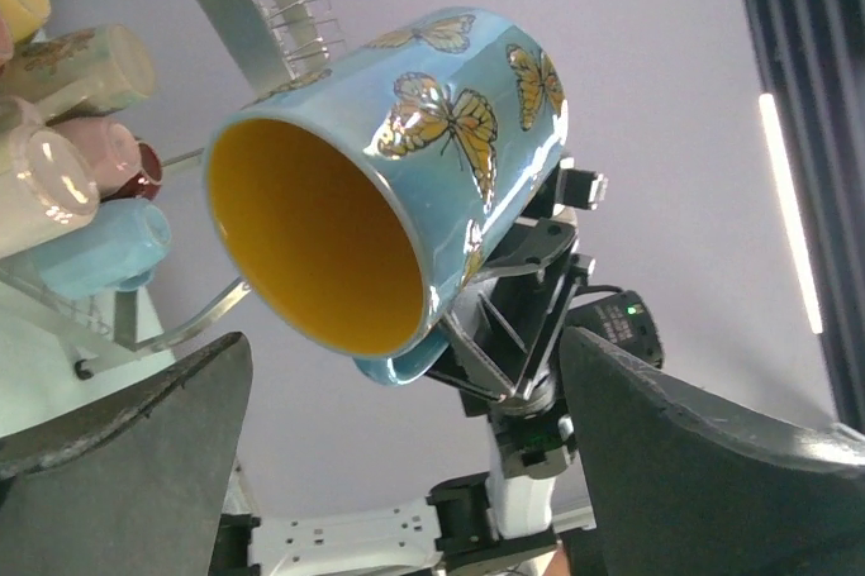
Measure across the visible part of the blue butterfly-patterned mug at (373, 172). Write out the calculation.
True size ≈ 12.8 cm
Opposite edges: (281, 316), (479, 10)
Size in pixels = √((479 - 281)² + (316 - 10)²) = 364 px
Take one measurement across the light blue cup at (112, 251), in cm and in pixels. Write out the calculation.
True size ≈ 12.7 cm
Opposite edges: (52, 290), (165, 218)
Size in pixels = √((165 - 52)² + (290 - 218)²) = 134 px
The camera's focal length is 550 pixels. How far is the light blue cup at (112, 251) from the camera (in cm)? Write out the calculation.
Depth = focal length · true size / size in pixels = 550 · 12.7 / 134 = 52.1 cm
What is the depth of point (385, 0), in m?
0.76
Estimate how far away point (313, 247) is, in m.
0.20
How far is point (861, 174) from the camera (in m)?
2.12
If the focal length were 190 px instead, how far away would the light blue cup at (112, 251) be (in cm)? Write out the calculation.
Depth = focal length · true size / size in pixels = 190 · 12.7 / 134 = 18.0 cm
